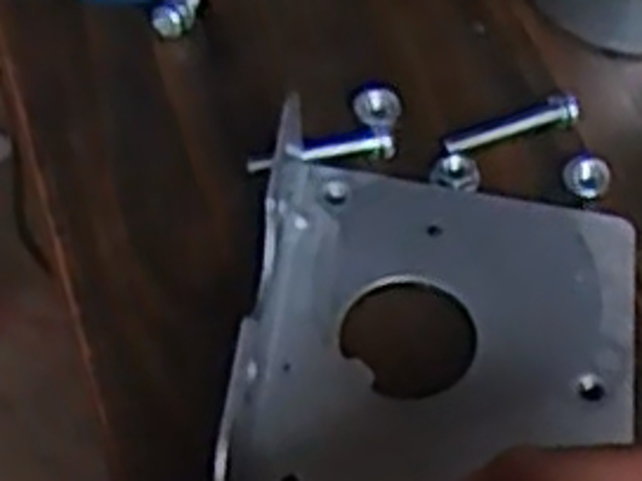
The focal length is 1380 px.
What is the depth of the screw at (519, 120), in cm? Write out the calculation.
Edge pixels: (442, 144), (579, 105)
True size ≈ 2.6 cm
Size in the image = √((579 − 442)² + (144 − 105)²) = 142 px
Distance = focal length × true size / size in the image = 1380 × 2.6 / 142 = 25.3 cm
